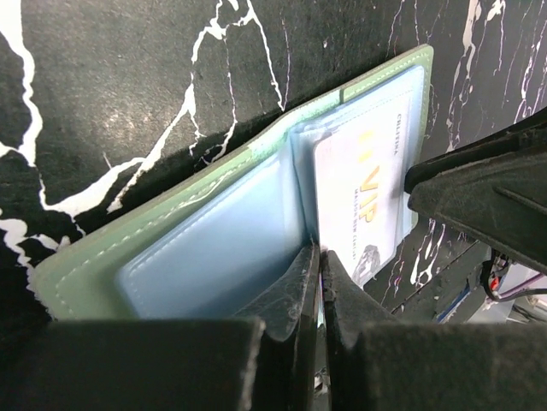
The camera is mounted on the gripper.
How far across, left or right, is the white VIP card from the jaws, in inches? Number only. Count right as positive.
=> 0.6
Ignoring left-right and up-down, how far ahead of the fingers along the gripper's pointing direction is the white VIP card, in inches? Number only.
=> 1.0
